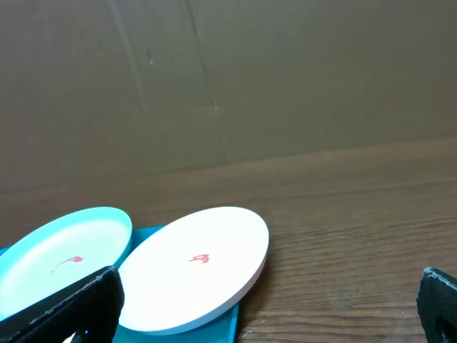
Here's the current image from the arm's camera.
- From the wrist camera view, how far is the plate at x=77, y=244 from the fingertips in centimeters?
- around 44.9 centimetres
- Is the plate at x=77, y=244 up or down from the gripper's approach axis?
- down
